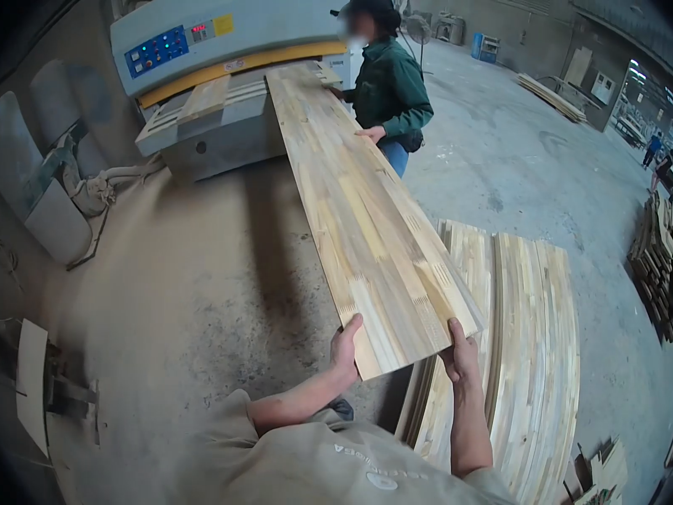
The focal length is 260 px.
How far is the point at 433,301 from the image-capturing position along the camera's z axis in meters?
0.522

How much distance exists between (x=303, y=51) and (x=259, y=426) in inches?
90.59

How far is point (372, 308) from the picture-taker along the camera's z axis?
20.50 inches

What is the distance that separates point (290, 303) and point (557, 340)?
66.62 inches

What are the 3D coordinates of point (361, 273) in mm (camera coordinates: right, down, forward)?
(56, 45, 568)

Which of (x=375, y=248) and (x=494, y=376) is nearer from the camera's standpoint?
(x=375, y=248)

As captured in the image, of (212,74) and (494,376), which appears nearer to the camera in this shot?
(494,376)

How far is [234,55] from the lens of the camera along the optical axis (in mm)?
1502

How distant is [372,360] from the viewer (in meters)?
0.462

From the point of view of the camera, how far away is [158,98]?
5.049 feet

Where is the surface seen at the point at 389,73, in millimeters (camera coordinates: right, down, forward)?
(195, -687, 795)

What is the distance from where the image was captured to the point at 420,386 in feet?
3.639

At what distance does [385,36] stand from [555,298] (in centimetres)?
164.6

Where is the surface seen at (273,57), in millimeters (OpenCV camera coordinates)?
(-525, -1580, 1605)

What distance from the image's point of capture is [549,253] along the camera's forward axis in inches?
50.08

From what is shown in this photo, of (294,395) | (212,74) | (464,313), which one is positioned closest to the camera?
(294,395)

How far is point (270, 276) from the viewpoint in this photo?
1784mm

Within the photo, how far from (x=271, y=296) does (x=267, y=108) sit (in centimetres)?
156.4

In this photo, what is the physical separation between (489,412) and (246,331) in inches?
58.23

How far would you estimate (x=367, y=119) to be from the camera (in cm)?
103.2

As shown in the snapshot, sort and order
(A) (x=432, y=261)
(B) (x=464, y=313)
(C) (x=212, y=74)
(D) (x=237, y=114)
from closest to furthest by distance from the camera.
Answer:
(B) (x=464, y=313) < (A) (x=432, y=261) < (D) (x=237, y=114) < (C) (x=212, y=74)

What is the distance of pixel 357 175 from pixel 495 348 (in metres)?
1.069

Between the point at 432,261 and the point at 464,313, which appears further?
the point at 432,261
